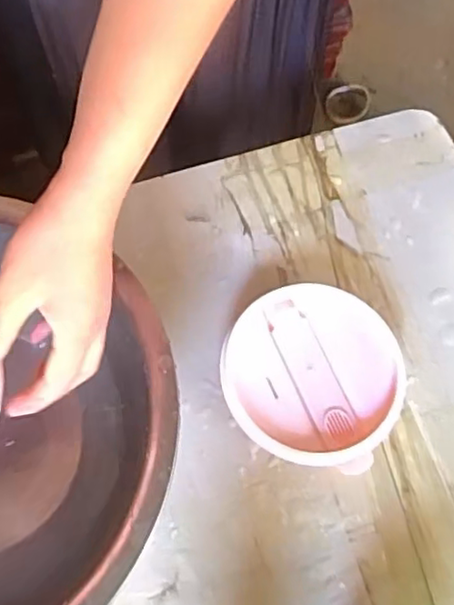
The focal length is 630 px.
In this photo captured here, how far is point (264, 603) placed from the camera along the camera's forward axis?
0.48 m

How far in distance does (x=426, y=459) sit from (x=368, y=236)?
7.84 inches

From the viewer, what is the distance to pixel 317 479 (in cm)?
50.6

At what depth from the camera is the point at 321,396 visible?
0.51 m

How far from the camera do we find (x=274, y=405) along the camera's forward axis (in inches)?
19.89

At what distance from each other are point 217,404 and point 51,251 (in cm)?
23.2

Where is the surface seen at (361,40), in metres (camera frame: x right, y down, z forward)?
(0.270, -0.527, 1.234)

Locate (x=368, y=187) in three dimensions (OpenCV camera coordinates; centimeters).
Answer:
(13.6, -11.2, 60.5)

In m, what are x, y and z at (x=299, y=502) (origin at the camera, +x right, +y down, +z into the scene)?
(0.056, 0.153, 0.501)

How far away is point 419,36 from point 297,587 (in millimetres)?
1171

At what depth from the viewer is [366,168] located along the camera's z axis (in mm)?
612

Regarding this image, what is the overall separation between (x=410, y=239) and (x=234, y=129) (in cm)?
27.1

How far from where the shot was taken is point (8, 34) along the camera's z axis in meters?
0.76

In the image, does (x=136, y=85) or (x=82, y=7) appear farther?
(x=82, y=7)

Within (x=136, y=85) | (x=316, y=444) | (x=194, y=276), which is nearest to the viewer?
(x=136, y=85)

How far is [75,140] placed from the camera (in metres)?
0.33

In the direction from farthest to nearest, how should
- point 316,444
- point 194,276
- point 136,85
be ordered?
point 194,276 > point 316,444 > point 136,85

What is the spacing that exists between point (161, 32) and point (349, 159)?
34.5 centimetres

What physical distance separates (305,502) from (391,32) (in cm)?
110.3

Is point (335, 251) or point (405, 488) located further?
point (335, 251)

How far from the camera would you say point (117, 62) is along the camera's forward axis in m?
0.31

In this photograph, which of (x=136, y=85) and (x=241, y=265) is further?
(x=241, y=265)

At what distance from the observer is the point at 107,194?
335mm
